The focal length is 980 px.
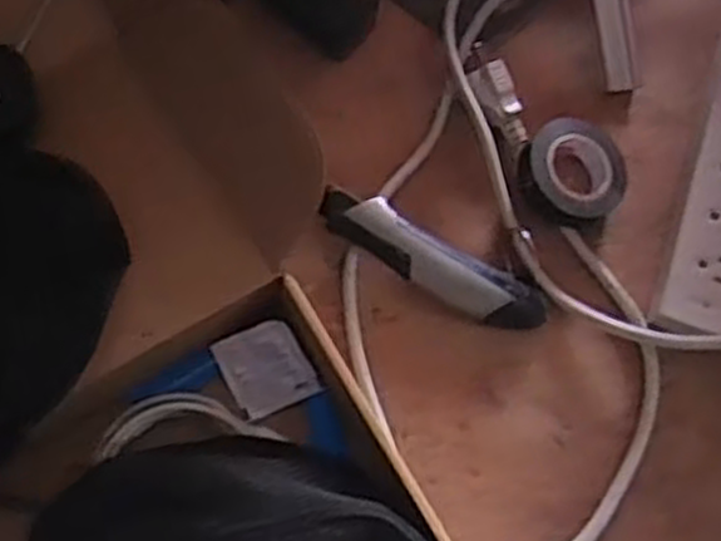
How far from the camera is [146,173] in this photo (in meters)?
0.550

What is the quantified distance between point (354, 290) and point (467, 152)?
111mm

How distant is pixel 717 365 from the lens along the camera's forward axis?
599 millimetres

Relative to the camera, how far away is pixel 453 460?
1.870 feet

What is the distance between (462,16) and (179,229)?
23.8 centimetres

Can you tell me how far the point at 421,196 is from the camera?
0.612 meters

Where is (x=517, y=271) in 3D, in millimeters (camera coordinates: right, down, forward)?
(93, 0, 593)

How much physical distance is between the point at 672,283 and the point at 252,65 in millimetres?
277

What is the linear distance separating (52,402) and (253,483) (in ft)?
0.346

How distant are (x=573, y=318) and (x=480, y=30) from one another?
0.194 metres

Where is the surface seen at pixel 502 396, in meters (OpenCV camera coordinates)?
(0.082, 0.072, 0.583)

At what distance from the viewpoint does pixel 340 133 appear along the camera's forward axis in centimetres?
62.0

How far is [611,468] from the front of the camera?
58.0cm

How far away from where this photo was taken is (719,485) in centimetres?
58.5

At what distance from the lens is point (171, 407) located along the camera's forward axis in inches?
21.66

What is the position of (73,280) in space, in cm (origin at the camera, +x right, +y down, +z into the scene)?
(-13.9, 0.4, 47.1)

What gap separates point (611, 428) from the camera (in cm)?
58.5

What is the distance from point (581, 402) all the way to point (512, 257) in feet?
0.305
